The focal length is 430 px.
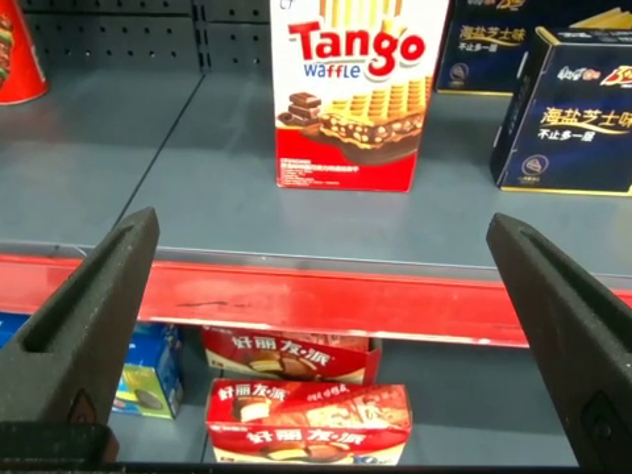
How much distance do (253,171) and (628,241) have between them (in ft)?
0.887

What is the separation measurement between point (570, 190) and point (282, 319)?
24.1 centimetres

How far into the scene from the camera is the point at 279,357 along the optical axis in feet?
2.011

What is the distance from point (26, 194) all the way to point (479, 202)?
34.1cm

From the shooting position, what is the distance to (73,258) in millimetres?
271

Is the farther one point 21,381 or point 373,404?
point 373,404

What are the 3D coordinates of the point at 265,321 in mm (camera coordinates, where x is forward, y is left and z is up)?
(280, 33, -56)

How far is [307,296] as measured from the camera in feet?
0.893

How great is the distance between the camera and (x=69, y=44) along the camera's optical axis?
1.544 feet

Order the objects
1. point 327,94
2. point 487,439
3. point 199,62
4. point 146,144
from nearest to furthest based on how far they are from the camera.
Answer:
point 327,94
point 146,144
point 199,62
point 487,439

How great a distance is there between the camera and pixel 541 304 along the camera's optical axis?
0.101 m

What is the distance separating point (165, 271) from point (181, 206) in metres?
0.059

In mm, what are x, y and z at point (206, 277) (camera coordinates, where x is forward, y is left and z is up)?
(268, 69, -25)

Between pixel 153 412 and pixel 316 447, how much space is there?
0.796ft

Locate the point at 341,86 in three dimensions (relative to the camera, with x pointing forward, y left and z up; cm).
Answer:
(27.1, -1.6, 9.5)

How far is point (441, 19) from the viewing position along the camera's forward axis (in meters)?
0.248

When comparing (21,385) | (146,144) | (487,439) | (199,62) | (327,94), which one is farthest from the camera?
(487,439)

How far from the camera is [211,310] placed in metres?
0.278

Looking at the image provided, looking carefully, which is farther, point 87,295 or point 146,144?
point 146,144

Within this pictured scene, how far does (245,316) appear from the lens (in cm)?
27.9

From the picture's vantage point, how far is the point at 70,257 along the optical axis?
27.2 cm

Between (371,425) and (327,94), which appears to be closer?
(327,94)

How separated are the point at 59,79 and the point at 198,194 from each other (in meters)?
0.286
